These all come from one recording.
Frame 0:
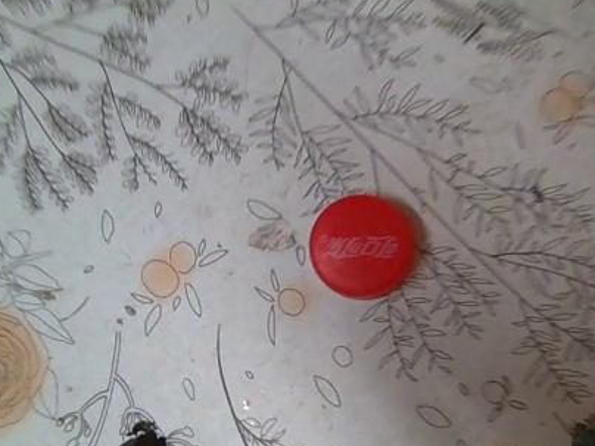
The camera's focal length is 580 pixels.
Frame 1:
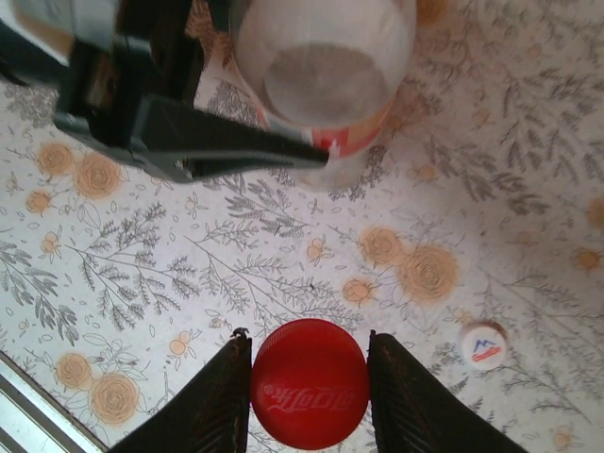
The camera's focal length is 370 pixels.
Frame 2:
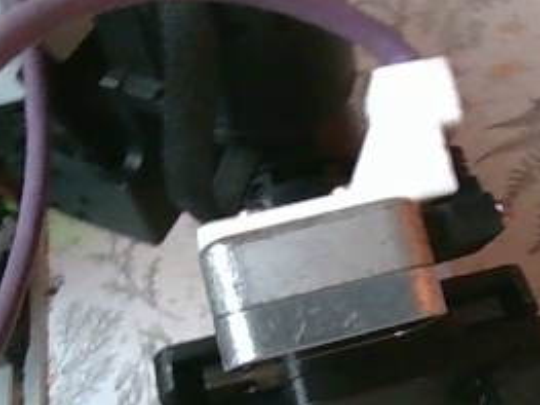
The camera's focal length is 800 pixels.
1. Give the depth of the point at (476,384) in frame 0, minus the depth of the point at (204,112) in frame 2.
-5 cm
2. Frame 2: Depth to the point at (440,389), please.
20 cm
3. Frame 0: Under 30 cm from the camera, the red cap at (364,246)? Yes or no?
Yes
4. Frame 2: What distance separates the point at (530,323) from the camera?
20 cm
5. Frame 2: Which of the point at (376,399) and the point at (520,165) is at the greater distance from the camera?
The point at (520,165)
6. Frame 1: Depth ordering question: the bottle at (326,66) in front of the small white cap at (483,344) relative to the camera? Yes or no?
Yes
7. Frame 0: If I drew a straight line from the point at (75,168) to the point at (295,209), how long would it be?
7 cm
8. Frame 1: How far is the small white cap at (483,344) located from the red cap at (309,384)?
22 cm
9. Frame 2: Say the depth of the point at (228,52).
21 cm
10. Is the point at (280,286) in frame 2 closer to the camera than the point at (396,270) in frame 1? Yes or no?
Yes
